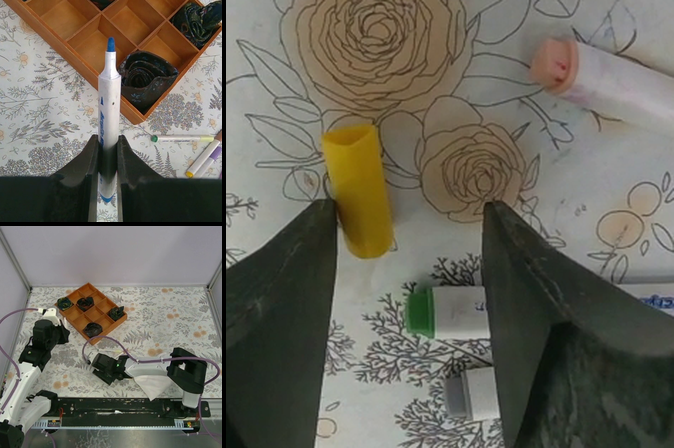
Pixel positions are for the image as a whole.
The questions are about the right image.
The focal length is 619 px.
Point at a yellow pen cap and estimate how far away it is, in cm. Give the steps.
Pixel: (357, 188)
Edge pixels: (331, 197), (387, 187)
Span in pixels = sqrt((387 - 331)**2 + (197 - 187)**2) = 57 px
Real span ~ 1.4 cm
Distance = focal length * real span / span in pixels = 619 * 1.4 / 57 = 15.2 cm
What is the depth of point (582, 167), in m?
0.153
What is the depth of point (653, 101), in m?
0.136
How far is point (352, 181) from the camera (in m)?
0.142
